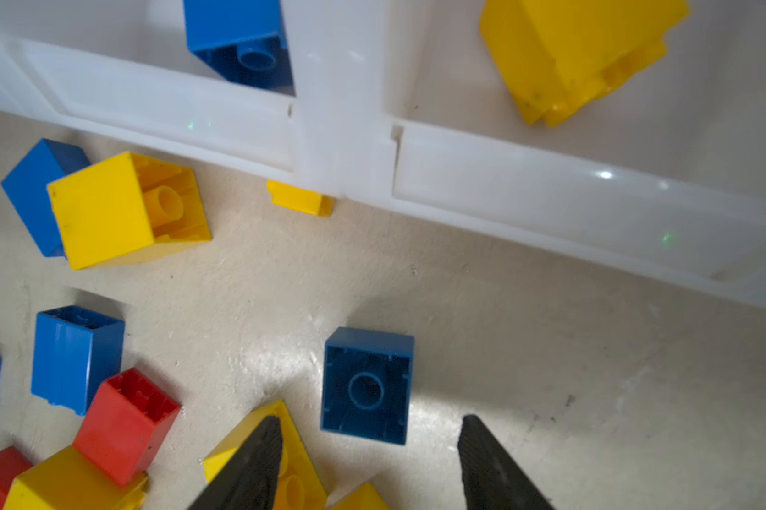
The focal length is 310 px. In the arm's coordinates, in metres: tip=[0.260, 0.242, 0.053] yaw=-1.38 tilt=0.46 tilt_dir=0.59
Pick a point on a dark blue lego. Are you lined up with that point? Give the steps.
Dark blue lego: at (368, 358)
Going straight down, the gripper lands at: (377, 405)
Error right in the image ≈ -0.003 m
Error up in the image ≈ 0.016 m
Image right, in the arm's axes = (cos(yaw), sin(yaw)) = (cos(-1.38), sin(-1.38)) = (0.190, -0.982)
Image up, in the arm's axes = (-sin(yaw), cos(yaw)) = (0.982, 0.190)
Move = error right × image right + error up × image up = -0.003 × (0.190, -0.982) + 0.016 × (0.982, 0.190) = (0.015, 0.006) m
Goal = tip + move = (0.260, 0.242) + (0.015, 0.006) = (0.275, 0.248) m
Distance to move = √(0.015² + 0.006²) = 0.016 m
Lined up (within 0.02 m)? 0.016 < 0.02, so yes
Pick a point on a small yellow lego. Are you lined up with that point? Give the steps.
Small yellow lego: at (126, 207)
Going straight down, the gripper lands at: (377, 405)
Error right in the image ≈ -0.088 m
Error up in the image ≈ 0.068 m
Image right, in the arm's axes = (cos(yaw), sin(yaw)) = (cos(-1.38), sin(-1.38)) = (0.190, -0.982)
Image up, in the arm's axes = (-sin(yaw), cos(yaw)) = (0.982, 0.190)
Move = error right × image right + error up × image up = -0.088 × (0.190, -0.982) + 0.068 × (0.982, 0.190) = (0.050, 0.099) m
Goal = tip + move = (0.260, 0.242) + (0.050, 0.099) = (0.310, 0.341) m
Distance to move = √(0.050² + 0.099²) = 0.111 m
Lined up (within 0.02 m)? 0.111 ≥ 0.02, so no
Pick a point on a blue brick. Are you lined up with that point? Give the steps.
Blue brick: at (78, 339)
Going straight down, the gripper lands at: (377, 405)
Error right in the image ≈ -0.136 m
Error up in the image ≈ 0.016 m
Image right, in the arm's axes = (cos(yaw), sin(yaw)) = (cos(-1.38), sin(-1.38)) = (0.190, -0.982)
Image up, in the arm's axes = (-sin(yaw), cos(yaw)) = (0.982, 0.190)
Move = error right × image right + error up × image up = -0.136 × (0.190, -0.982) + 0.016 × (0.982, 0.190) = (-0.010, 0.137) m
Goal = tip + move = (0.260, 0.242) + (-0.010, 0.137) = (0.250, 0.379) m
Distance to move = √((-0.010)² + 0.137²) = 0.137 m
Lined up (within 0.02 m)? 0.137 ≥ 0.02, so no
